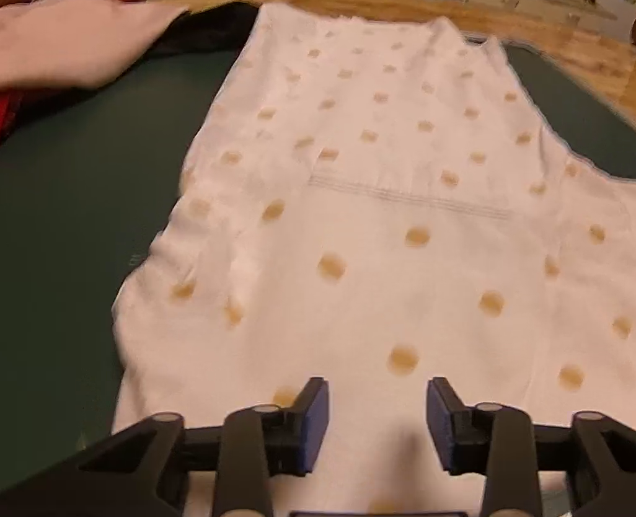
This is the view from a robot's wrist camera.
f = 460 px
- Find the depth of point (556,372). Reply in plain English.
- Looking through the camera, point (556,372) is about 191mm away.
- Find the depth of point (598,468). Reply in plain English.
- Looking through the camera, point (598,468) is about 62mm away.
- Find the depth of point (533,12). Reply in plain English.
- Looking through the camera, point (533,12) is about 1976mm away.
- Find the depth of point (274,347). Reply in plain English.
- Looking through the camera, point (274,347) is about 190mm away.
- Find the depth of point (370,344). Reply in plain English.
- Looking through the camera, point (370,344) is about 199mm away.
- Find the depth of point (209,398). Reply in plain English.
- Looking through the camera, point (209,398) is about 163mm away.
- Say the depth of point (210,346). Reply in plain English.
- Looking through the camera, point (210,346) is about 184mm away.
- What distance separates point (274,347) from point (370,344)? Reply in plain English.
- The actual distance between point (274,347) and point (370,344) is close to 42mm.
